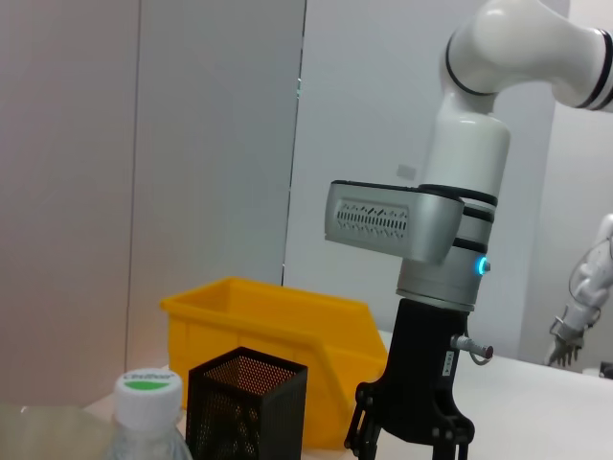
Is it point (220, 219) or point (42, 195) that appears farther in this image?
point (220, 219)

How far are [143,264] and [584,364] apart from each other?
2.517 metres

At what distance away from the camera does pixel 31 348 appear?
0.541 m

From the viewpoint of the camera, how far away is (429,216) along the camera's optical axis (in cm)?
38.5

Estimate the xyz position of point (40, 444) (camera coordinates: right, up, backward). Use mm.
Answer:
(-211, -173, -480)

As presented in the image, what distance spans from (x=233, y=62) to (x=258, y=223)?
25.1 centimetres

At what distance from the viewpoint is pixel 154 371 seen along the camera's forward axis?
28.9 cm

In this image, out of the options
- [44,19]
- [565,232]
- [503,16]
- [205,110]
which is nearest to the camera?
[503,16]

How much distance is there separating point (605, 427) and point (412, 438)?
0.382 meters

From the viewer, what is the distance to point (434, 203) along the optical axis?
0.384m

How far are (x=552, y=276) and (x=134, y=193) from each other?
2.390 m

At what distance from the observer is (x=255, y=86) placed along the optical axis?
0.848 metres

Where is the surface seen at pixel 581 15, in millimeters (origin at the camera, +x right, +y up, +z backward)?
(1164, 898, -2434)

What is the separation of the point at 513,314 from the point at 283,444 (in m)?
0.562

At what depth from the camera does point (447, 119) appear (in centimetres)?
42.7

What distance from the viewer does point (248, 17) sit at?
80.6cm

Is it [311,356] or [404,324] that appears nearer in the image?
[404,324]

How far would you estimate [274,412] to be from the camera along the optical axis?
0.450 meters

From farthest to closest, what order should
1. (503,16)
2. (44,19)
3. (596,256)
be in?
(596,256) > (44,19) > (503,16)

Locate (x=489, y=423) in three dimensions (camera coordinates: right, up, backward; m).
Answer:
(0.212, -0.213, -0.657)

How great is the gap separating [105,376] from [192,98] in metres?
0.338

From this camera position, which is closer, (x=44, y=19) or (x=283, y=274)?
(x=44, y=19)

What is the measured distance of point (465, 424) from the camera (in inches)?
16.02
